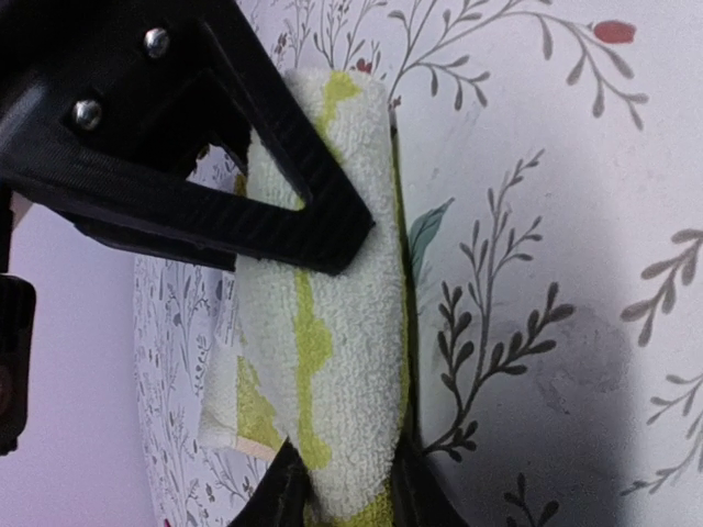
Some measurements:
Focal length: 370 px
The camera sees the point at (165, 178) at a depth of 2.6 inches.
Between the point at (446, 286) and the point at (76, 368), the more distant from the lens is the point at (76, 368).
The photo places the point at (439, 94) at a depth of 3.9 inches.
From where the picture was taken, the point at (405, 348) is about 3.6 inches away.
Measured point to point, the point at (405, 348) and the point at (342, 92) are 2.8 inches apart.
